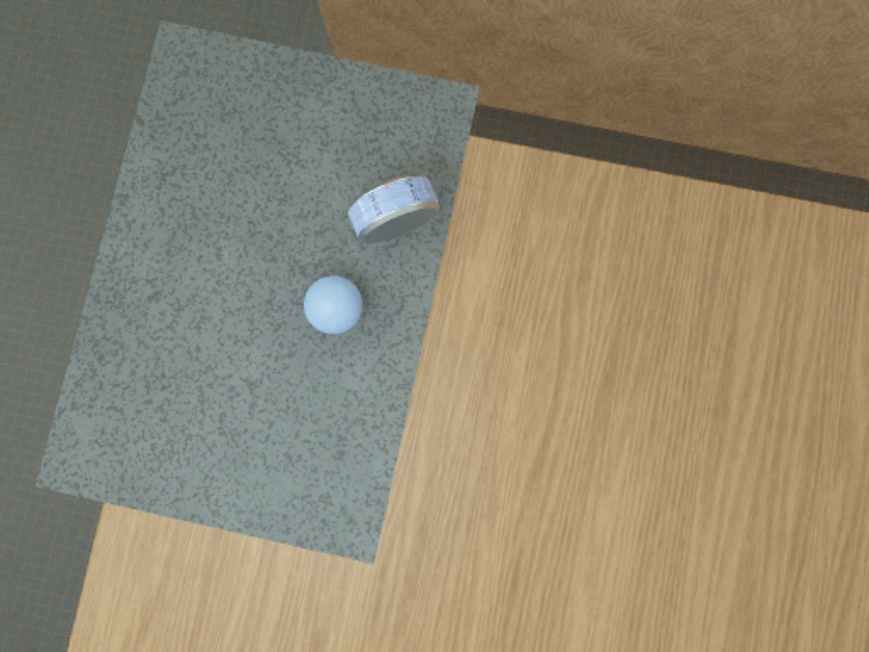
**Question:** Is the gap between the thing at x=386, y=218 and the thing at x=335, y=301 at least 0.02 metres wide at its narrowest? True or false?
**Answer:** True.

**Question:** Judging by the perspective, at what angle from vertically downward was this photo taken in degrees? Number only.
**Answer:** 6

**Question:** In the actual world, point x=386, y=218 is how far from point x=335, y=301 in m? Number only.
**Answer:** 0.09

